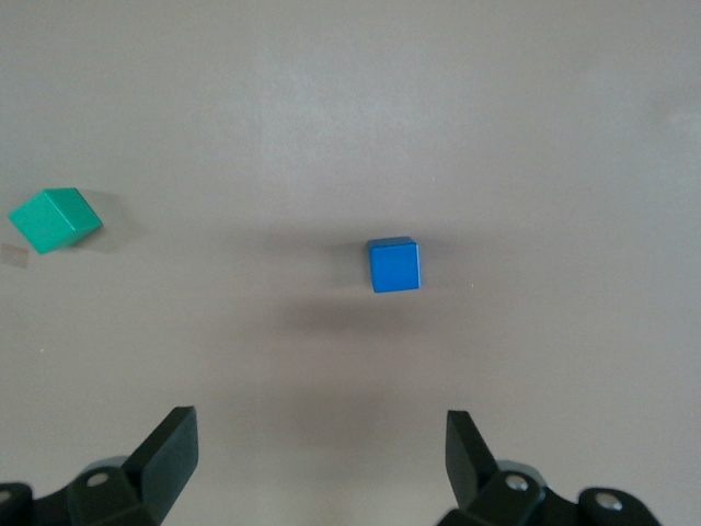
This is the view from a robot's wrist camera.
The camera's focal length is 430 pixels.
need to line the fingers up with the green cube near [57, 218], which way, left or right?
Left
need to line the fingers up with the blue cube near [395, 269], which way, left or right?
Right
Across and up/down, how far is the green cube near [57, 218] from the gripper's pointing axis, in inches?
Left: 11.1 inches; up: 3.0 inches
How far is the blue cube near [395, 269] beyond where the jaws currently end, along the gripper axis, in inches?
About 11.2 inches
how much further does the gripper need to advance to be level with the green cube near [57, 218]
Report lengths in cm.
About 27.0 centimetres
